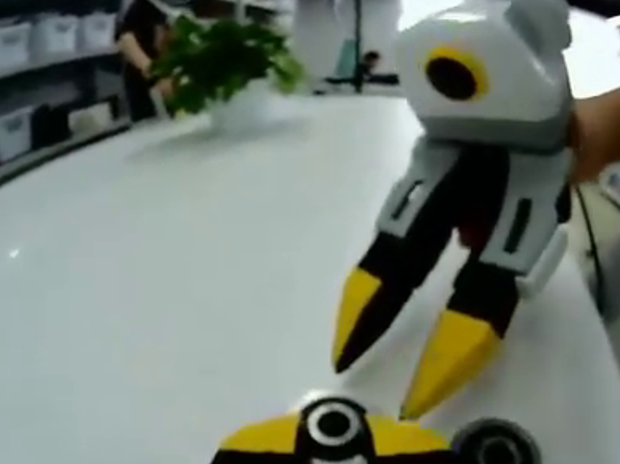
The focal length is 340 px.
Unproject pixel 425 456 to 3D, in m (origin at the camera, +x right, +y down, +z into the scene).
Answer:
(0.029, 0.058, 0.071)

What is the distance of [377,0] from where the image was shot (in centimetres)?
424.4

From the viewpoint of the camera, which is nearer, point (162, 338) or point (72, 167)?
point (162, 338)

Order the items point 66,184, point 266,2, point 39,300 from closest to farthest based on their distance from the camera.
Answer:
point 39,300 < point 66,184 < point 266,2

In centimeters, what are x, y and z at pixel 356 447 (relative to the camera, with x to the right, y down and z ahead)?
(1.7, 7.9, 10.7)

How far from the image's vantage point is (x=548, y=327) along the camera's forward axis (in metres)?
0.18

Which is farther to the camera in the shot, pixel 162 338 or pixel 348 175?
pixel 348 175

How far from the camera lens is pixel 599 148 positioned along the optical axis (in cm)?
15.0

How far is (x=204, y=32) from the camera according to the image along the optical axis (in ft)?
2.12

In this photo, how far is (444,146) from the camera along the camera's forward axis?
0.17 metres

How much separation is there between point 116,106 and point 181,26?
2235mm

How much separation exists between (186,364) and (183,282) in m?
0.08

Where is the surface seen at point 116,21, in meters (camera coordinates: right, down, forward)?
(-1.377, -1.514, 1.789)

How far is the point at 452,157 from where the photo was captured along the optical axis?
0.525 ft

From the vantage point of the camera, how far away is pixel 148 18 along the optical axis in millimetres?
1098

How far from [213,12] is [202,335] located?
371.2cm

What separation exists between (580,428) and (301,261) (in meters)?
0.22

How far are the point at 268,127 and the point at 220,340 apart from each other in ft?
2.36

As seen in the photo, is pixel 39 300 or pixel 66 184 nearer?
pixel 39 300

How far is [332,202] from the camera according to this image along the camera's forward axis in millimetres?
365

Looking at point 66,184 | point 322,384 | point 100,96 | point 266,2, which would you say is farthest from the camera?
point 266,2

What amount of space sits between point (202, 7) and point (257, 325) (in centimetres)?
352.7

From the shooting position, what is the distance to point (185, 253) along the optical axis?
27.9 cm
